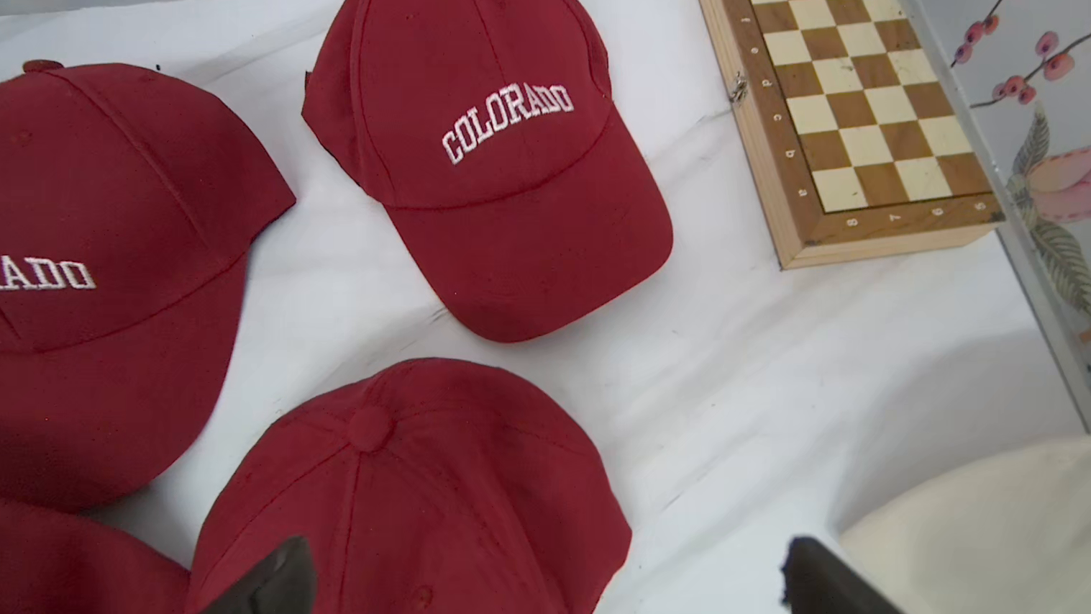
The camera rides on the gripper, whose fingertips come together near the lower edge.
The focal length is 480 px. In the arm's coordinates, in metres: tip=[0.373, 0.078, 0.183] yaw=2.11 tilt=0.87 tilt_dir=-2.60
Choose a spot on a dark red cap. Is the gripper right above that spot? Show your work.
Dark red cap: at (436, 478)
Spot straight below the gripper: (549, 539)
Error right in the picture ≈ -0.044 m
Error up in the picture ≈ 0.022 m
Picture right, in the arm's axes = (cos(yaw), sin(yaw)) = (cos(2.11), sin(2.11)) = (-0.513, 0.858)
Picture up, in the arm's axes = (-sin(yaw), cos(yaw)) = (-0.858, -0.513)
Move = error right × picture right + error up × picture up = -0.044 × (-0.513, 0.858) + 0.022 × (-0.858, -0.513) = (0.004, -0.049) m
Target = tip + move = (0.373, 0.078) + (0.004, -0.049) = (0.377, 0.029) m
Length of the move = √(0.004² + (-0.049)²) = 0.049 m
Lined up (within 0.02 m)? 0.049 ≥ 0.02, so no
